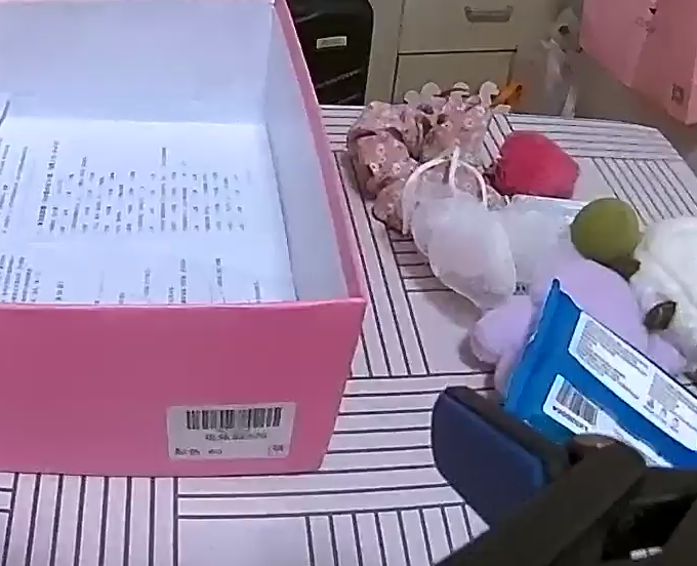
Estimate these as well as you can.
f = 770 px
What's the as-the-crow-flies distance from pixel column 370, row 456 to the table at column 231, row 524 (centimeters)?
around 7.2 cm
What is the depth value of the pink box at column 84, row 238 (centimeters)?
around 41.8 cm
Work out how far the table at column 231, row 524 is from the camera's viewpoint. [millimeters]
around 309 mm
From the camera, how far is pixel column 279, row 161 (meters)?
around 0.456 m
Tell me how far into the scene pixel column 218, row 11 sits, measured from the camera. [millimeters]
around 458 mm
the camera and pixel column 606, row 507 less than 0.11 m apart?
yes
